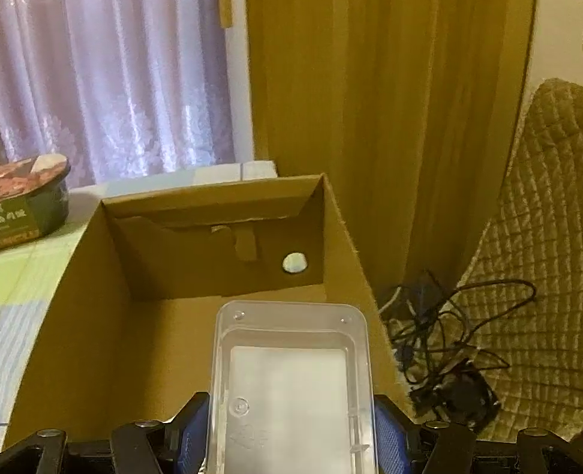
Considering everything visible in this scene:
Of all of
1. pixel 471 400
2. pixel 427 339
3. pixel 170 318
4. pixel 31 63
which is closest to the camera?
pixel 170 318

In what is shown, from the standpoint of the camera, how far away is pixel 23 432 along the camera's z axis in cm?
20.0

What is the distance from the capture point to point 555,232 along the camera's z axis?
60.9cm

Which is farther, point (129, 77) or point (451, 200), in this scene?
point (129, 77)

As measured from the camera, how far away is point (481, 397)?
682 millimetres

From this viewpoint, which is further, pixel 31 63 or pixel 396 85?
pixel 31 63

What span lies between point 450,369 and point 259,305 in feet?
2.207

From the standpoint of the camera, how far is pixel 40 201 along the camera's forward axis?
53.9 cm

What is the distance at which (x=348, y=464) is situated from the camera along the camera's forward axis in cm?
11.1

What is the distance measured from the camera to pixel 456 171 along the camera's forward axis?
818 millimetres

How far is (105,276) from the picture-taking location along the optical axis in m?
0.382

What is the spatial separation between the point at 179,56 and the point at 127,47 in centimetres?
17.6

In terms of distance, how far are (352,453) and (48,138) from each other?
1.599 meters

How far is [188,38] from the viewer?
1329mm

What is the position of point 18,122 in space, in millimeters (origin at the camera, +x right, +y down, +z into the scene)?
(-941, -427, 1324)

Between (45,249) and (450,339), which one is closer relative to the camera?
(45,249)

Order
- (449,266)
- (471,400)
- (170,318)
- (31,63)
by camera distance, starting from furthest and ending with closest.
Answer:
(31,63) > (449,266) > (471,400) > (170,318)

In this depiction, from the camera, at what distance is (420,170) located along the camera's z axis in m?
0.800

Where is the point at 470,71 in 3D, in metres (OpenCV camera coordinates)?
(0.309, -0.297, 0.706)

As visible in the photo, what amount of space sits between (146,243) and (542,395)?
0.624 metres

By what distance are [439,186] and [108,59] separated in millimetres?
1129

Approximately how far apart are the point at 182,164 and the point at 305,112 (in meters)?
0.966

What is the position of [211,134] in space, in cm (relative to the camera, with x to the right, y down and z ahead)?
(-27.8, -36.4, 153.0)
